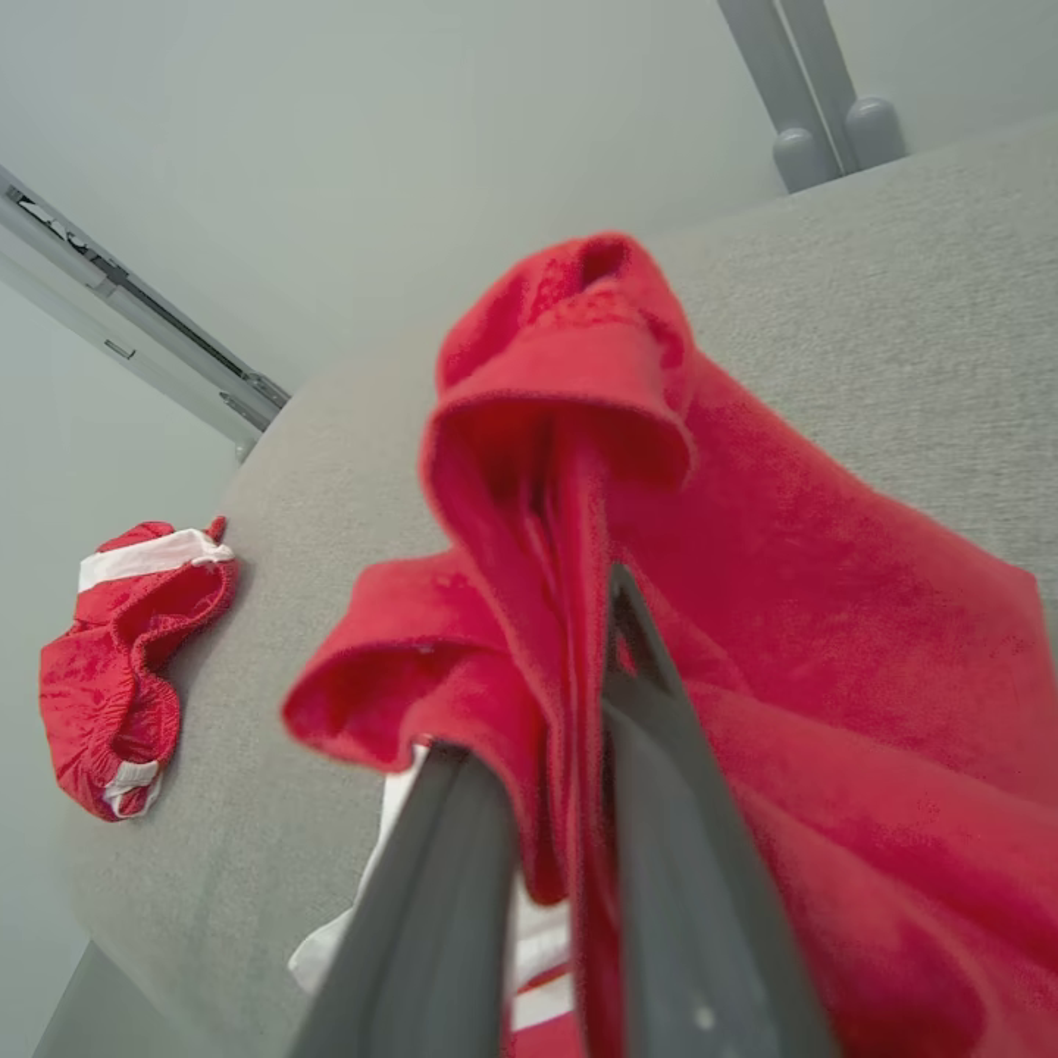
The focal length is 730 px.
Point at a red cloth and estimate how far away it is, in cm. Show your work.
Location: (106, 695)
Opposite edges: (70, 795), (158, 571)
Span in pixels = sqrt((158 - 70)^2 + (795 - 571)^2) = 241 px
Physical span ≈ 15.6 cm
Distance from the camera = focal length * physical span / span in pixels = 730 * 15.6 / 241 = 47.3 cm
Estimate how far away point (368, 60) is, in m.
0.74
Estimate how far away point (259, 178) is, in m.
0.93
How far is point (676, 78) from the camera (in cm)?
66.2
